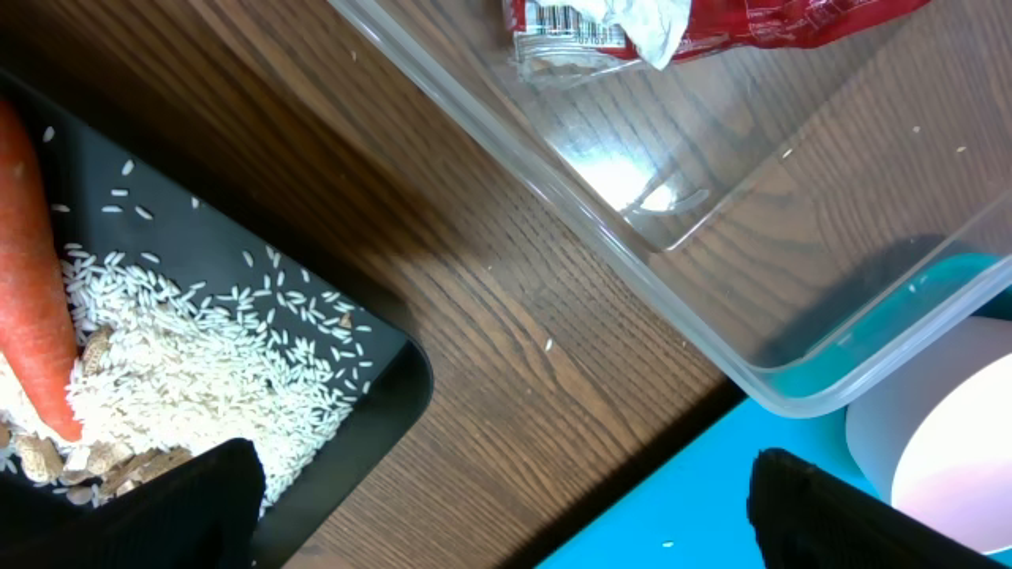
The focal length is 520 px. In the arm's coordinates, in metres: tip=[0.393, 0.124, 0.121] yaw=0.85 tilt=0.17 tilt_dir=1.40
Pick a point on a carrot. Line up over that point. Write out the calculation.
Carrot: pixel (37, 329)
Going straight down, the gripper lands at: (462, 260)
Offset right in the picture ≈ -0.150 m
Offset up in the picture ≈ -0.012 m
Picture right, in the arm's axes = (cos(yaw), sin(yaw)) = (cos(0.85), sin(0.85)) = (0.660, 0.751)
Picture up, in the arm's axes = (-sin(yaw), cos(yaw)) = (-0.751, 0.660)
Move = offset right × picture right + offset up × picture up = -0.150 × (0.660, 0.751) + (-0.012) × (-0.751, 0.660) = (-0.090, -0.121) m
New position = tip + move = (0.393, 0.124) + (-0.090, -0.121) = (0.303, 0.003) m
Length of the move = √((-0.090)² + (-0.121)²) = 0.151 m
Already lined up (within 0.02 m)? 0.151 ≥ 0.02, so no
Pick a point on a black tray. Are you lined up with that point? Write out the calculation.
Black tray: pixel (198, 242)
Going straight down, the gripper lands at: (462, 260)
Offset right in the picture ≈ -0.098 m
Offset up in the picture ≈ 0.013 m
Picture right, in the arm's axes = (cos(yaw), sin(yaw)) = (cos(0.85), sin(0.85)) = (0.660, 0.751)
Picture up, in the arm's axes = (-sin(yaw), cos(yaw)) = (-0.751, 0.660)
Move = offset right × picture right + offset up × picture up = -0.098 × (0.660, 0.751) + 0.013 × (-0.751, 0.660) = (-0.074, -0.065) m
New position = tip + move = (0.393, 0.124) + (-0.074, -0.065) = (0.319, 0.059) m
Length of the move = √((-0.074)² + (-0.065)²) = 0.098 m
Lined up (within 0.02 m)? 0.098 ≥ 0.02, so no
